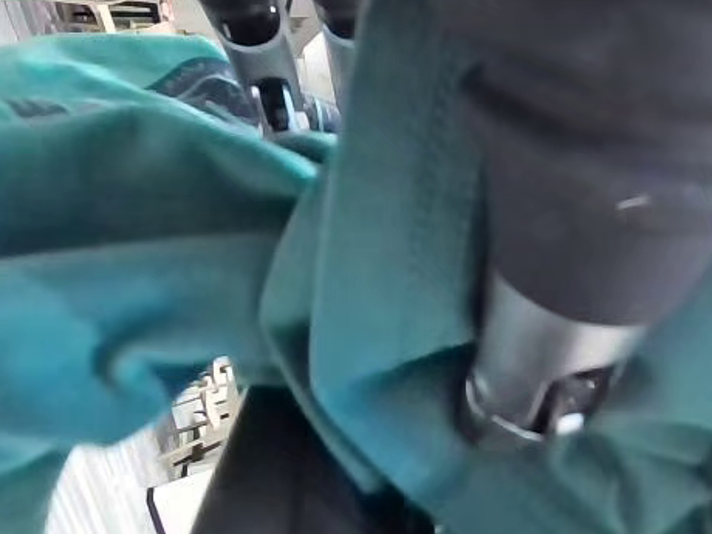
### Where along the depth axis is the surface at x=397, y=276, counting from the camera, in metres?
0.069 metres

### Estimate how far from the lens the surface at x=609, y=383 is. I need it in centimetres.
6.2 centimetres

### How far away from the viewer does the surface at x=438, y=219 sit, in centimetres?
6.4 centimetres

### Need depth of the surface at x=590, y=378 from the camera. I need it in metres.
0.059 metres

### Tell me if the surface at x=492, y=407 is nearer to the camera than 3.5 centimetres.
no

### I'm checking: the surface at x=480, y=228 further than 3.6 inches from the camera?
no

